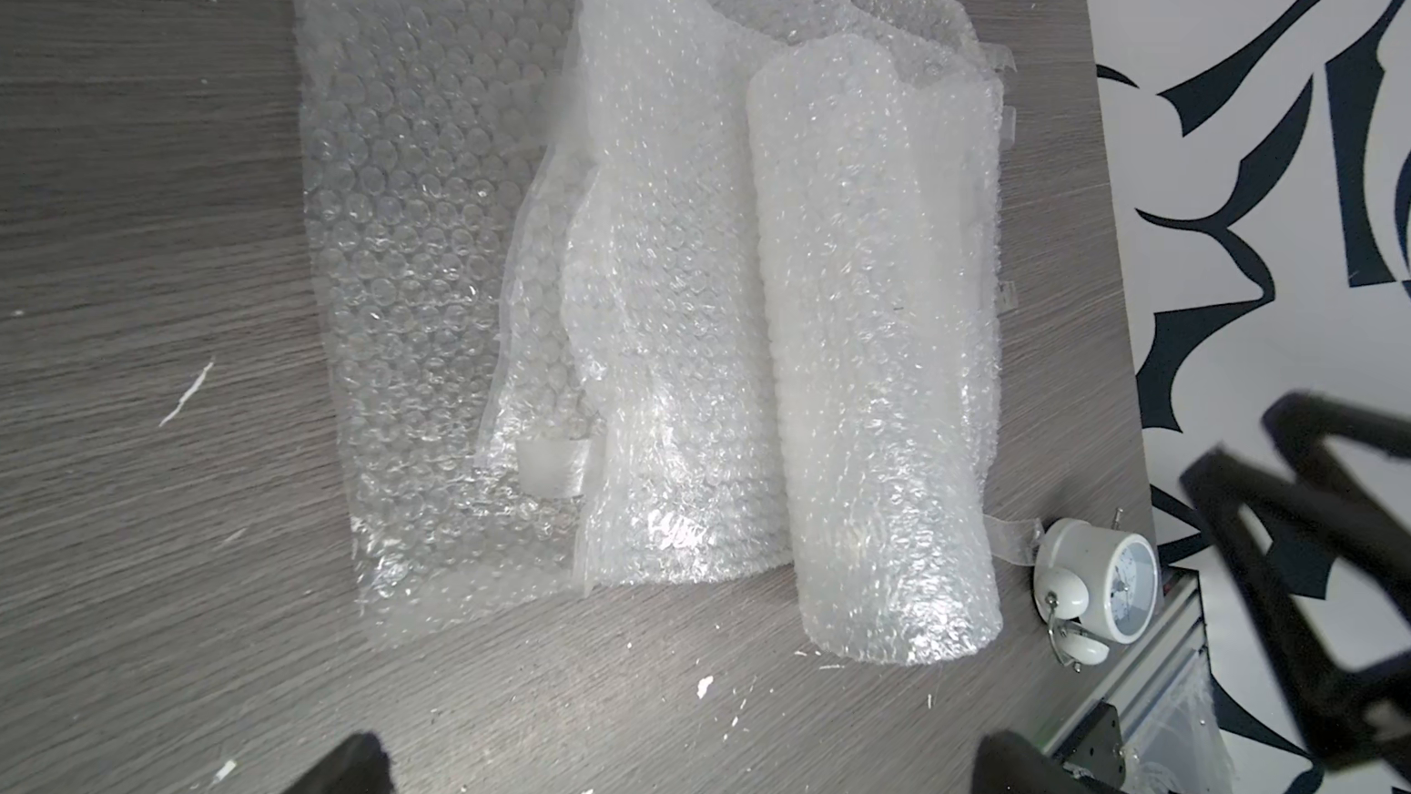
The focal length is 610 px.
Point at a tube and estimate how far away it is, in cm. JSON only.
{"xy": [868, 355], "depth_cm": 26.8}
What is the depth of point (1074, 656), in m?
0.449
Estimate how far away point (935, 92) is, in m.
0.354
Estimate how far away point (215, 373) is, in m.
0.201
